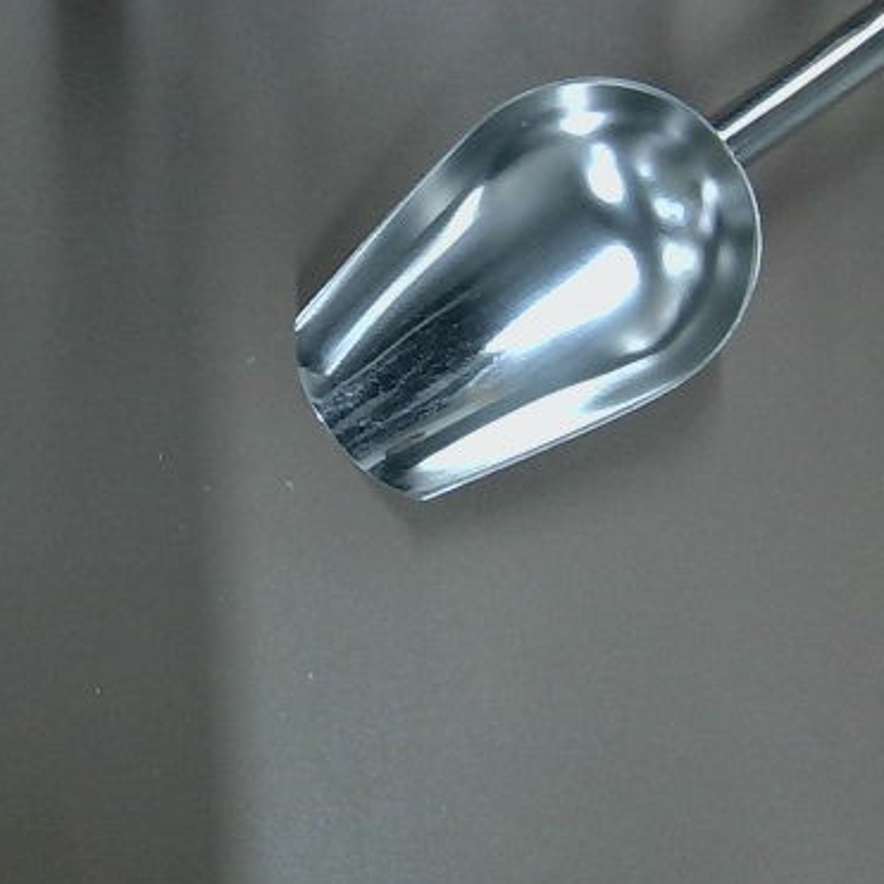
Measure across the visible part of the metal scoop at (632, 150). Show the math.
Physical size ~ 7.9 cm
Edge pixels: (564, 82), (756, 274)
Size in the image = sqrt((756 - 564)**2 + (274 - 82)**2) = 272 px
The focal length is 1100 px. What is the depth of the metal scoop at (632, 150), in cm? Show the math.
Depth = focal length * physical size / size in the image = 1100 * 7.9 / 272 = 31.9 cm
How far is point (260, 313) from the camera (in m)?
0.363
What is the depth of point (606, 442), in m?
0.361
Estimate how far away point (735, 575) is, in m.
0.360
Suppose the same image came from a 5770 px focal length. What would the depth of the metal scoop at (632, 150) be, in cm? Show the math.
Depth = focal length * physical size / size in the image = 5770 * 7.9 / 272 = 167.6 cm
